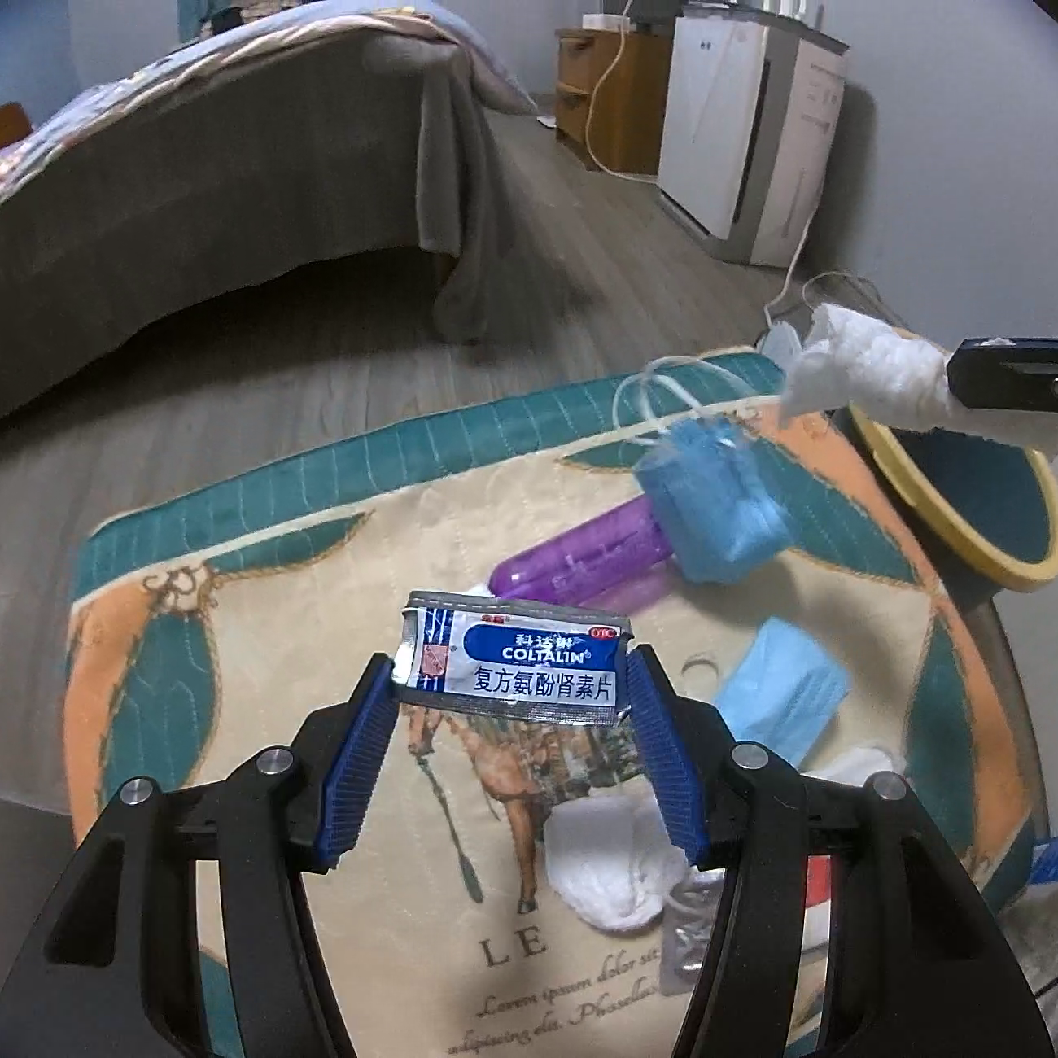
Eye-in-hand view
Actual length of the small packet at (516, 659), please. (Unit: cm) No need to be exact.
5 cm

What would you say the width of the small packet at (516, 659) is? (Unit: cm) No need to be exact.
3 cm

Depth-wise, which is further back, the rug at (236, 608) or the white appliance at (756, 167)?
The white appliance

